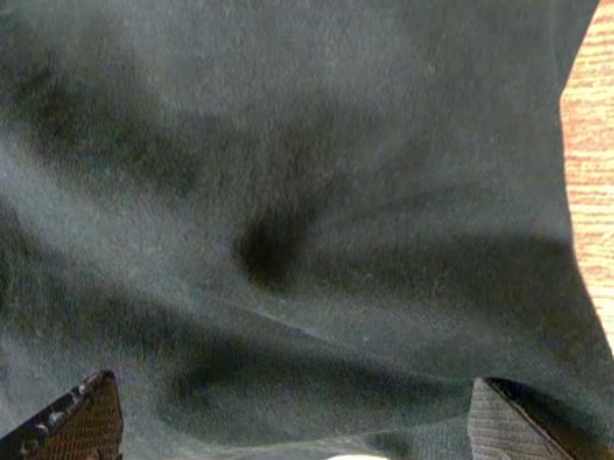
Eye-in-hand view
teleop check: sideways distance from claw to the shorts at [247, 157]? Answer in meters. Maybe 0.018 m to the left.
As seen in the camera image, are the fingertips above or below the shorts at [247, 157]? In the camera image, the fingertips are below the shorts at [247, 157].
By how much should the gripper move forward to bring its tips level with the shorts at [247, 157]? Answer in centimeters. About 7.4 cm, forward only.
